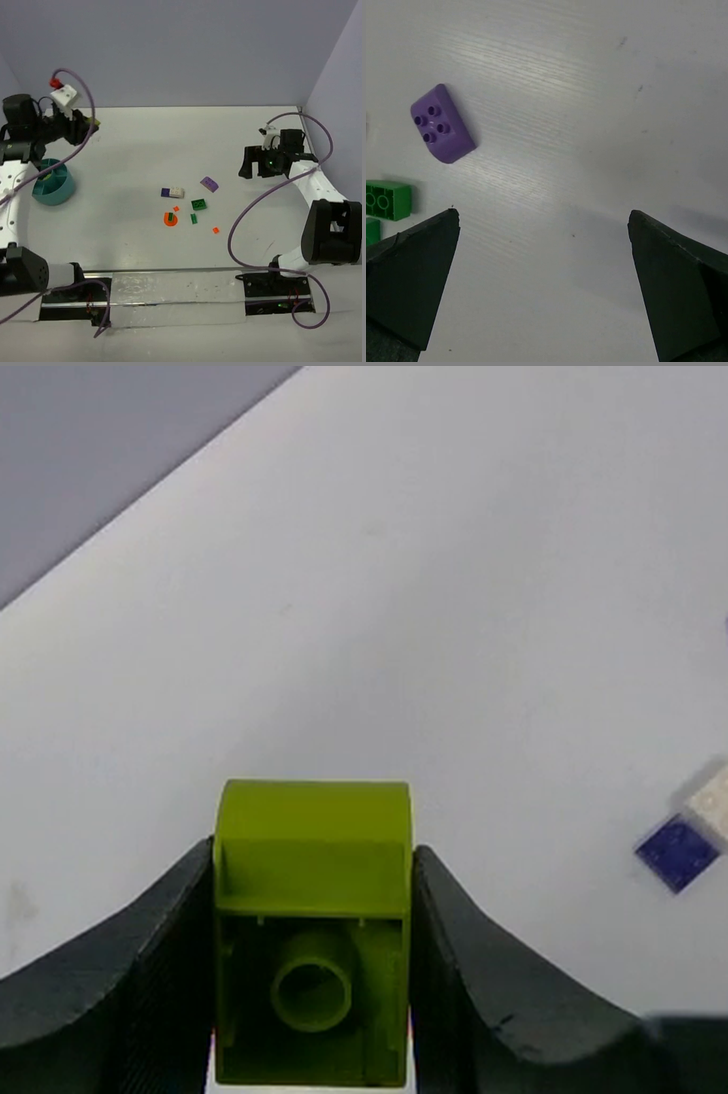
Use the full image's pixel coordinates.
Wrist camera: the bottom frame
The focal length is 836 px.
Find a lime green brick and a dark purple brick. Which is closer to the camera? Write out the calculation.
Lime green brick: at (312, 935), depth ≈ 13.7 cm
Dark purple brick: at (675, 856), depth ≈ 45.4 cm
Comparison: 13.7 < 45.4
Closer: lime green brick
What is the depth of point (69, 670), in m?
0.538
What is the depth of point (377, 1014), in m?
0.139
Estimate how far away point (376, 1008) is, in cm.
13.9
